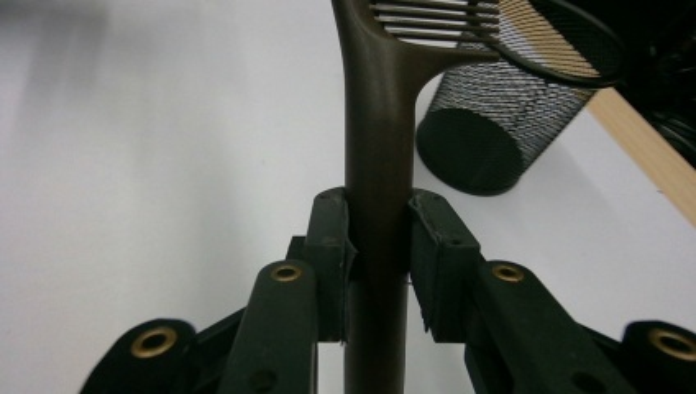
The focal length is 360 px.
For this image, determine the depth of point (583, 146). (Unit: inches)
About 11.5 inches from the camera.

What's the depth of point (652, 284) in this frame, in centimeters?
Around 22.3 centimeters.

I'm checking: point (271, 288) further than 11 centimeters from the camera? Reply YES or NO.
NO

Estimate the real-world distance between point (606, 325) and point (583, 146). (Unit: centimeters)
My estimate is 15.5 centimeters.

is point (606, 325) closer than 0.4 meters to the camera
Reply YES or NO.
YES

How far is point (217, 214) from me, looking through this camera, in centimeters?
Roughly 20.3 centimeters.

